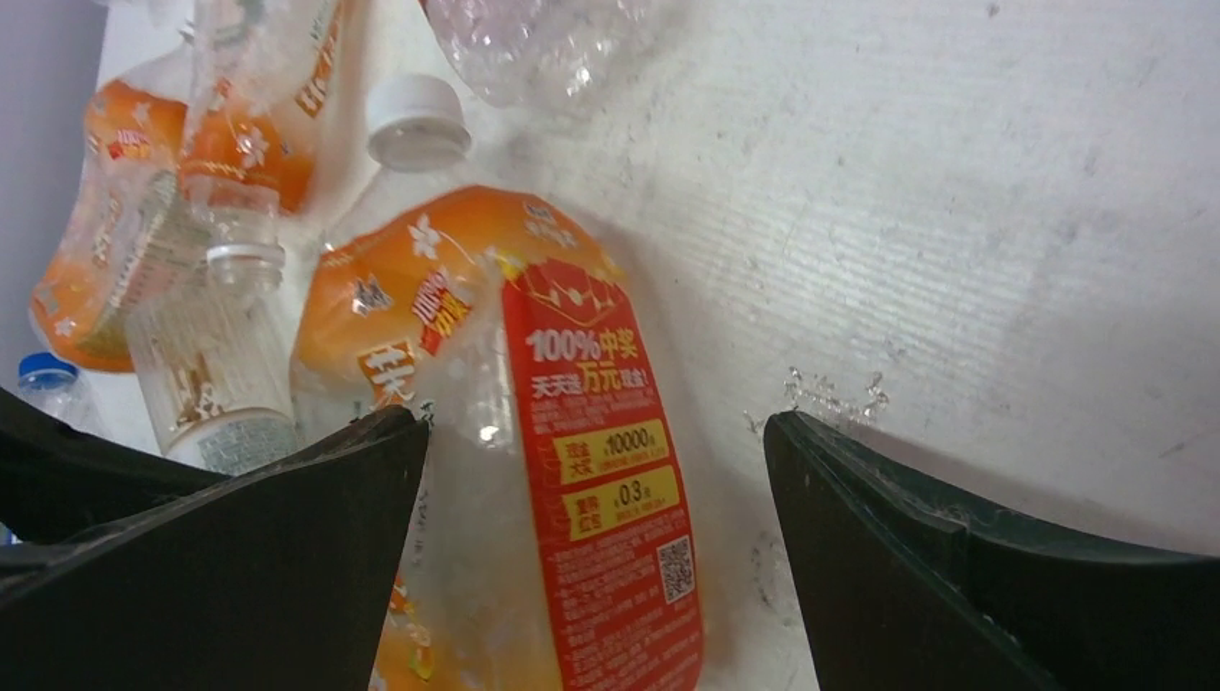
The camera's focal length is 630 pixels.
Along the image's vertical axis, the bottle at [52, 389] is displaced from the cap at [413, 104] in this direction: down.
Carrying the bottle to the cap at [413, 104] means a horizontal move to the right in the frame.
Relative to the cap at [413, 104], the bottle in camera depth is farther.
